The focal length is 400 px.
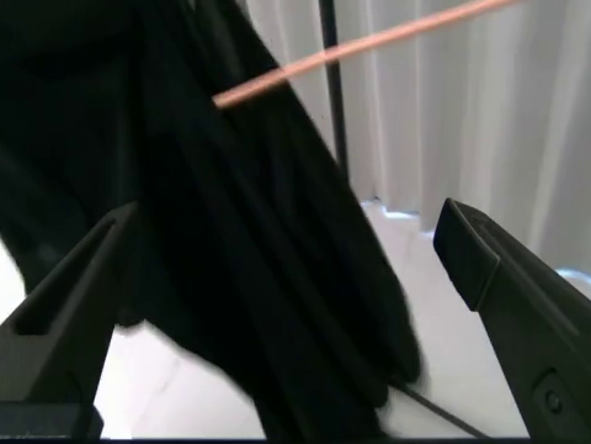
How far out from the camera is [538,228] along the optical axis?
4.011ft

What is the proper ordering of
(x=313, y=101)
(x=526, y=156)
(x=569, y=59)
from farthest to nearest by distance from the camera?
1. (x=313, y=101)
2. (x=526, y=156)
3. (x=569, y=59)

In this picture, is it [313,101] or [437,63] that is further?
[313,101]

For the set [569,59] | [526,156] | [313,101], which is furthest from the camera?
[313,101]

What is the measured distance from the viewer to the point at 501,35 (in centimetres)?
99.1

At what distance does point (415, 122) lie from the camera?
4.356ft

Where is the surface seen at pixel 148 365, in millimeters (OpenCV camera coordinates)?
(-509, 494, 1321)

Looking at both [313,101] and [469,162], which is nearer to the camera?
[469,162]

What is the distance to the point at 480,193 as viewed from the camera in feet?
4.261

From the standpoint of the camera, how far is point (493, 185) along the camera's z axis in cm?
125.0

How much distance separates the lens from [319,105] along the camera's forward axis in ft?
5.134

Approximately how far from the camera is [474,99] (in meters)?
1.136

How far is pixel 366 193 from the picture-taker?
1716 mm

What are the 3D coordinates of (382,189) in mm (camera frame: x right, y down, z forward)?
(339, -131, 1624)

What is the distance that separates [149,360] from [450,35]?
4.451ft

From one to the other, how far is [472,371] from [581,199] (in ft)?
1.793

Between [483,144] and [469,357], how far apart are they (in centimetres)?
61.7

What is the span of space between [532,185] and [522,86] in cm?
28.9

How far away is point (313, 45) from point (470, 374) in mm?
1159

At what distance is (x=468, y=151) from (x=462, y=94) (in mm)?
182

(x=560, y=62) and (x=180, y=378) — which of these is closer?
(x=560, y=62)

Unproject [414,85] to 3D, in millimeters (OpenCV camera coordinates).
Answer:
(359, -418, 1250)

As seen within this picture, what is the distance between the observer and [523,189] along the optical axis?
1192 millimetres
